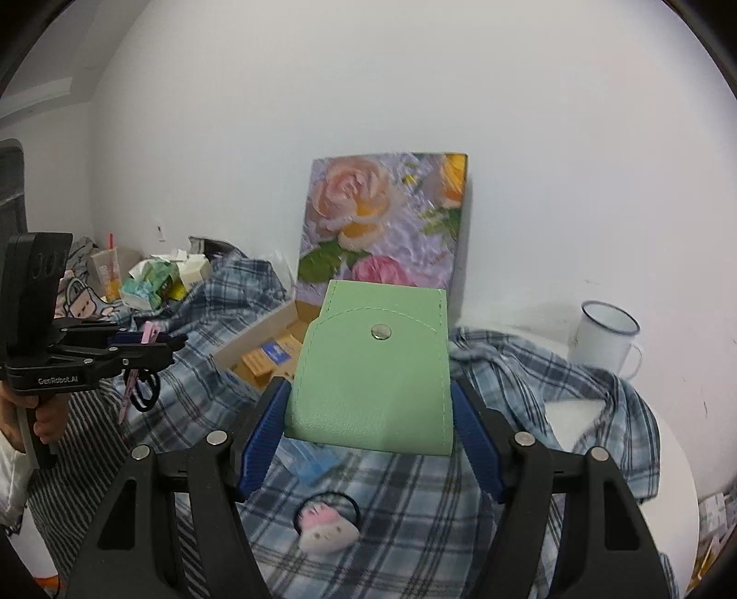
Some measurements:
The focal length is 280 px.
Q: Seen from the camera, in which direction would pushing the green pouch sideways first bring it nearer to the white enamel mug: left or right?
A) right B) left
A: A
Q: Does hugging the left side of the frame give more or less clearance from the white enamel mug than hugging the right side?
A) more B) less
A: A
Q: Applying a synthetic depth-of-field filter focused right near the lens, which would lose more detail, the white enamel mug or the green pouch?
A) the green pouch B) the white enamel mug
A: B
Q: If a lamp at the camera lit two equally pale objects, which would get less light, the white enamel mug or the green pouch?
A) the white enamel mug B) the green pouch
A: A
